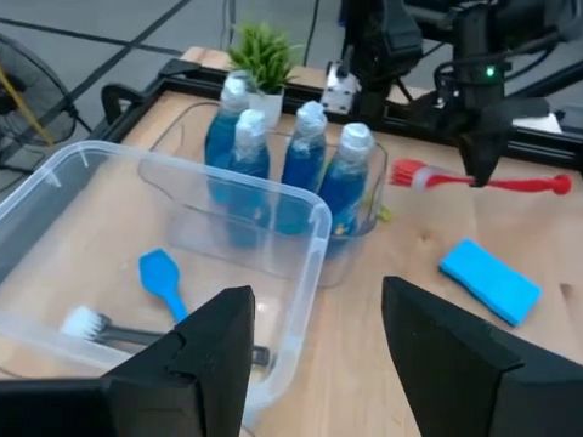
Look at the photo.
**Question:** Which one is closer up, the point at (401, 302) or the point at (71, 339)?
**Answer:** The point at (401, 302).

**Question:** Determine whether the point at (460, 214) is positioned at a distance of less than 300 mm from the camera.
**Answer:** Nope.

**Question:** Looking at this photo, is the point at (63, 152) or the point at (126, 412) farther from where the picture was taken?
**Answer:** The point at (63, 152).

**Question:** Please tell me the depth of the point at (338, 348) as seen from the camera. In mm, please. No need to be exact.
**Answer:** 408 mm.

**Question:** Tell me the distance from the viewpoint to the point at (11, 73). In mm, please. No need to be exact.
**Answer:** 1477 mm.

